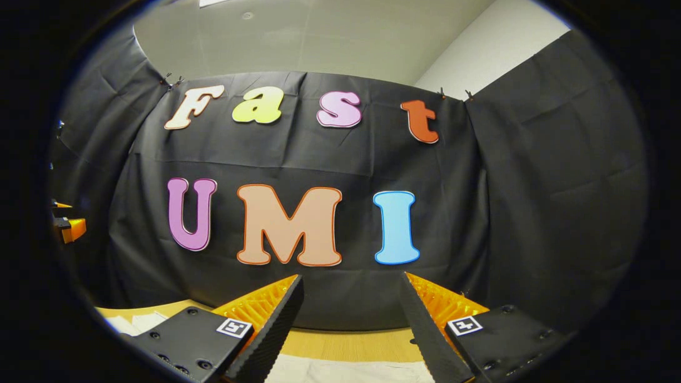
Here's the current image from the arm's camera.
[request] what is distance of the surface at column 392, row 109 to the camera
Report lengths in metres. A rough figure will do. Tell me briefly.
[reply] I'd say 0.82 meters.
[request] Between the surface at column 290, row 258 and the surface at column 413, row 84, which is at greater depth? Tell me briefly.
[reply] I think the surface at column 413, row 84.
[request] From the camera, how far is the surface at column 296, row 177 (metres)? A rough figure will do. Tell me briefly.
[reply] Estimated at 0.66 meters.
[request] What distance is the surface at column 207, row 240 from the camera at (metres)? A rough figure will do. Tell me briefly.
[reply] 0.57 meters from the camera.
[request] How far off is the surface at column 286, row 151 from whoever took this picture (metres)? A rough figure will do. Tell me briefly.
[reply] I'd estimate 0.68 meters.
